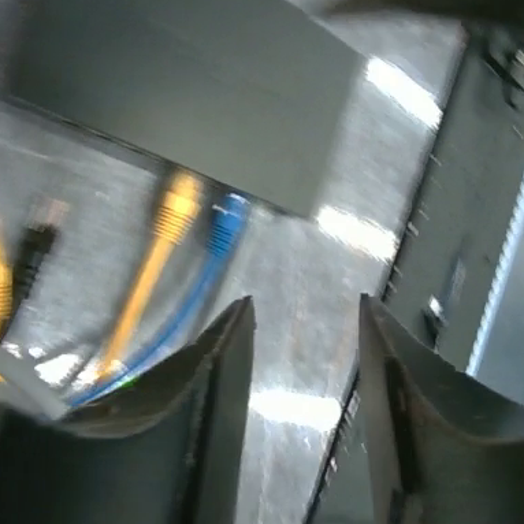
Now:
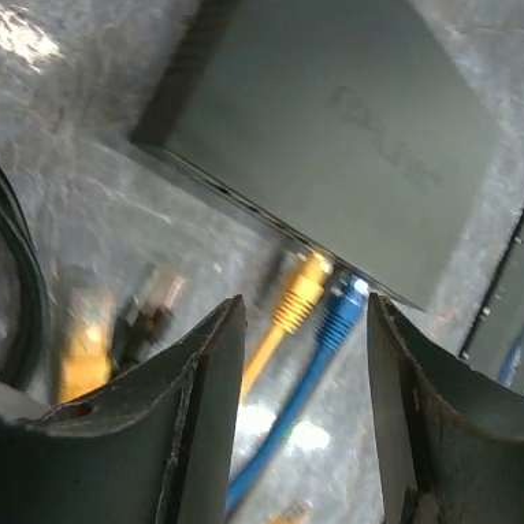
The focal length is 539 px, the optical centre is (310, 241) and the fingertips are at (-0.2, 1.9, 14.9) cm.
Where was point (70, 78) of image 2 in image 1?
out of view
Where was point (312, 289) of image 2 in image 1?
[187, 205]
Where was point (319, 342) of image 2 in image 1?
[209, 251]
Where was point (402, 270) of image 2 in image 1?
[277, 184]
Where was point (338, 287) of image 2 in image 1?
[217, 204]
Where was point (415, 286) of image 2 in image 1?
[293, 197]
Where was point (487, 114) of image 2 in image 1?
[343, 45]
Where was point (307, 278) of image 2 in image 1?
[180, 195]
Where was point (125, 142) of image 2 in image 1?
out of view
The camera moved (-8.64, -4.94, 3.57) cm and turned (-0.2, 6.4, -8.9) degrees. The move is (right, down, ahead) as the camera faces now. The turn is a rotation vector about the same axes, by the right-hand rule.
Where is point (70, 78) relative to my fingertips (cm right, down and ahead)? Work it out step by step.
In image 1: out of view, so can't triangulate
Estimated depth: about 15.3 cm
Right of the camera = (x - centre x) * depth / focal length = (70 - 310) * 15.3 / 539 = -6.8 cm
Down from the camera = (y - centre y) * depth / focal length = (78 - 241) * 15.3 / 539 = -4.6 cm
Offset = (right, down, depth) - fingertips = (-6.8, -4.6, 15.3) - (-0.2, 1.9, 14.9) = (-6.6, -6.5, 0.4) cm
Between the fingers? no
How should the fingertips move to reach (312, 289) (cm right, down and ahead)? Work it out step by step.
In image 1: (187, 205)
Lens distortion: small
Corrected for the turn = (187, 205) rotated by (0.2, -6.4, 8.9) degrees = (129, 178)
Disparity in x = 129 - 312 = -183 px
Pixels from centre = 129 - 310 = -181 px
Depth = (focal length * move right - pixels from centre * move ahead) / disparity = (539 * (-8.64) - (-181) * 3.57) / (-183) = (-4656.96 - (-646.17)) / (-183) = -4010.79 / (-183) = 21.9 cm
Right of the camera = (x - centre x) * depth / focal length = (312 - 310) * 21.9 / 539 = 0.1 cm
Down from the camera = (y - centre y) * depth / focal length = (289 - 241) * 21.9 / 539 = 2.0 cm
Offset = (right, down, depth) - fingertips = (0.1, 2.0, 21.9) - (-0.2, 1.9, 14.9) = (0.3, 0.1, 7.0) cm
Between the fingers? no
